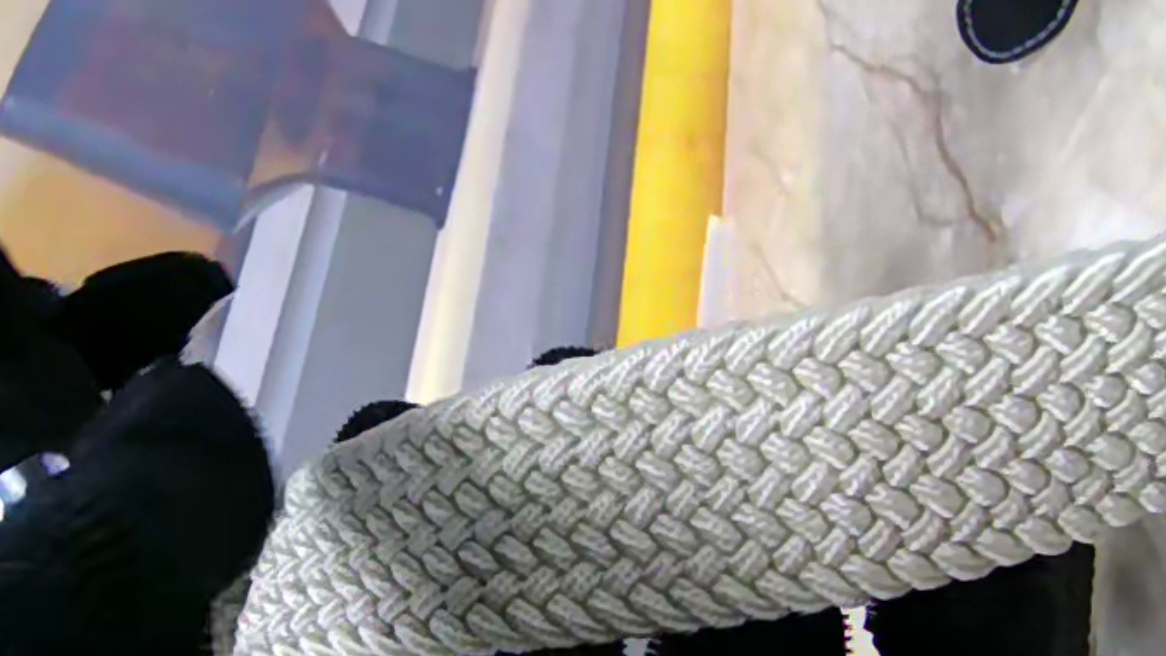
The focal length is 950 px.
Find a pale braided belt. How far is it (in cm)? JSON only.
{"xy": [737, 475], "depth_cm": 10.2}
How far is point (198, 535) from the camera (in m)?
0.076
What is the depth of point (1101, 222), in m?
0.247
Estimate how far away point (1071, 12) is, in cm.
27.4
